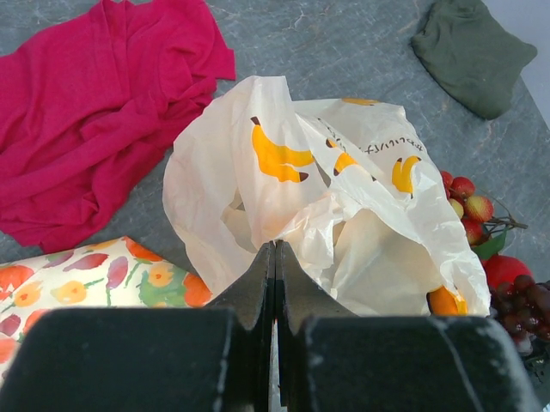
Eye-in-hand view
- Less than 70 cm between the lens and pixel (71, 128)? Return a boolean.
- True
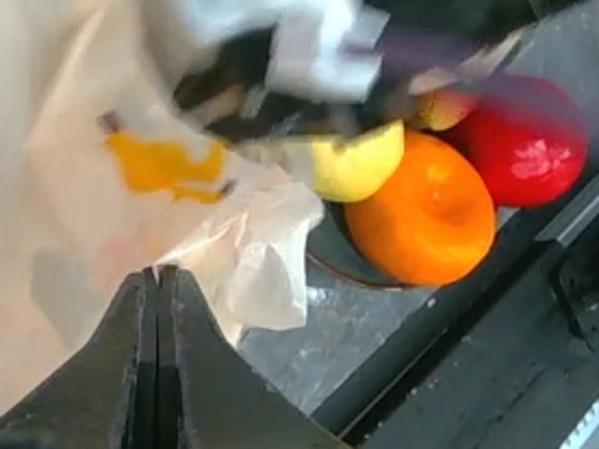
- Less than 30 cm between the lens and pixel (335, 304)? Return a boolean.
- False
